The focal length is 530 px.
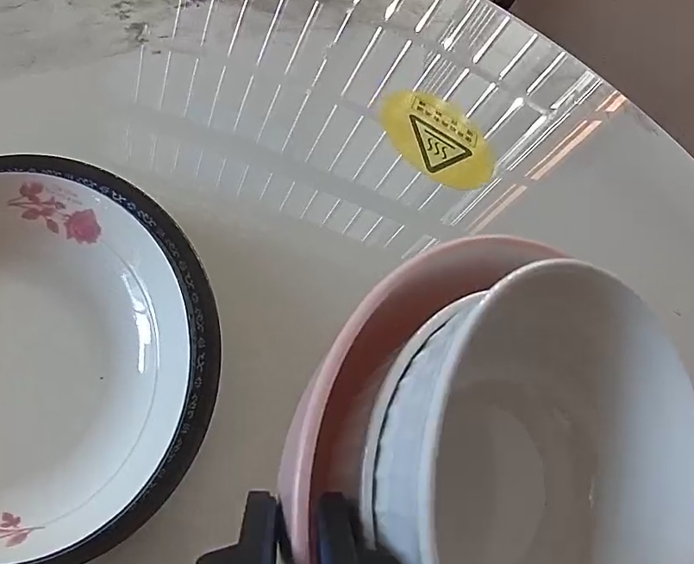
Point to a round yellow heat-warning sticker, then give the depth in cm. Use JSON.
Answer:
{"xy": [440, 139], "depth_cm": 40.2}

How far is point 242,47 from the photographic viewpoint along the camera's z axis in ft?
1.198

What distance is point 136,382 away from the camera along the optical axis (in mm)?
208

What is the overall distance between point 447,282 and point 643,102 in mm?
1392

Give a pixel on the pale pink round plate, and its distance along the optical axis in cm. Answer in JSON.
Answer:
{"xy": [347, 356], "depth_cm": 12.0}

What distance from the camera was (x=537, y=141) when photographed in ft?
1.533

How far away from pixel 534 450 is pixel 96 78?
32.5 centimetres

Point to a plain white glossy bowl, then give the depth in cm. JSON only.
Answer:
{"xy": [553, 449], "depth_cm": 16.4}

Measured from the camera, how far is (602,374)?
0.514 ft

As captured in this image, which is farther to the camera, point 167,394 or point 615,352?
point 167,394

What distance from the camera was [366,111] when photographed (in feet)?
1.252

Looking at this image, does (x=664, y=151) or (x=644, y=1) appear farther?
(x=644, y=1)

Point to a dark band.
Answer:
[203,344]

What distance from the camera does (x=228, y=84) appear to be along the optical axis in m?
0.340

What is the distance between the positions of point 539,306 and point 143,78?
0.956ft

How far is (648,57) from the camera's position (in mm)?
1084

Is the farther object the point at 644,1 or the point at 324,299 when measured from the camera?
the point at 644,1

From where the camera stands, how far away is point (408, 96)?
412 mm

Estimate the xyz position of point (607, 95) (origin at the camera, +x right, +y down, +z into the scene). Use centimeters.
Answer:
(34.2, -25.4, 60.7)

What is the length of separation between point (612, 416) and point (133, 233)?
206 mm

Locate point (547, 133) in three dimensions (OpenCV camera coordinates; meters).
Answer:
(0.196, -0.150, 0.482)
